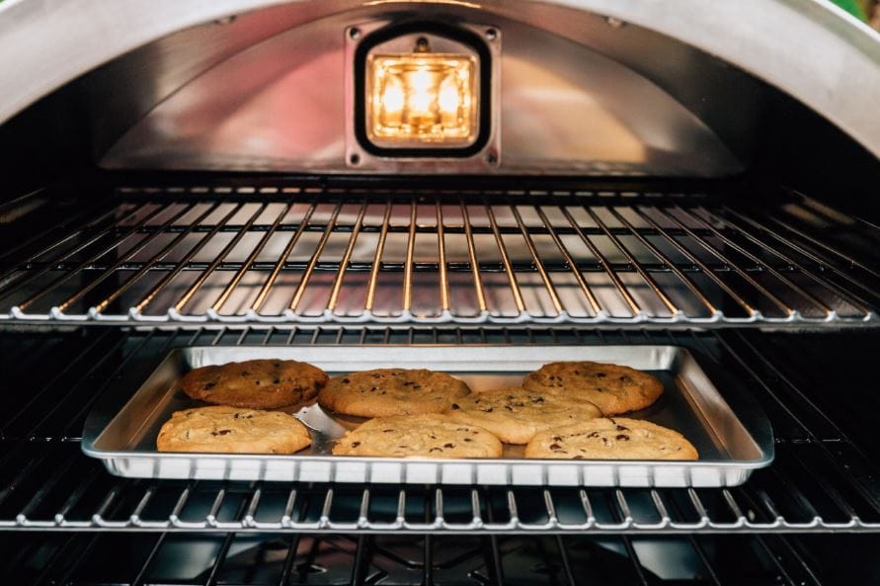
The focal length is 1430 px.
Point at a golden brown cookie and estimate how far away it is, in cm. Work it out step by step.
Location: (612, 441)
Edges: (529, 443), (695, 449)
Size in pixels = √((695 - 529)² + (449 - 443)²) = 166 px
Physical size ≈ 10.0 cm
Depth = focal length · physical size / size in pixels = 1430 · 10.0 / 166 = 86.1 cm
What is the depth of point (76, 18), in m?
0.713
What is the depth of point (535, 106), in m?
0.965
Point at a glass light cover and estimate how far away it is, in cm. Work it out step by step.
Location: (422, 100)
Edges: (366, 97), (478, 102)
Size in pixels = √((478 - 366)² + (102 - 97)²) = 112 px
Physical size ≈ 7.5 cm
Depth = focal length · physical size / size in pixels = 1430 · 7.5 / 112 = 95.8 cm
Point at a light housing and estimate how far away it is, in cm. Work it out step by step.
Location: (423, 96)
Edges: (348, 96), (496, 96)
Size in pixels = 496 - 348 = 148 px
Physical size ≈ 9.9 cm
Depth = focal length · physical size / size in pixels = 1430 · 9.9 / 148 = 95.7 cm
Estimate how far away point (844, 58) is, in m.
0.711
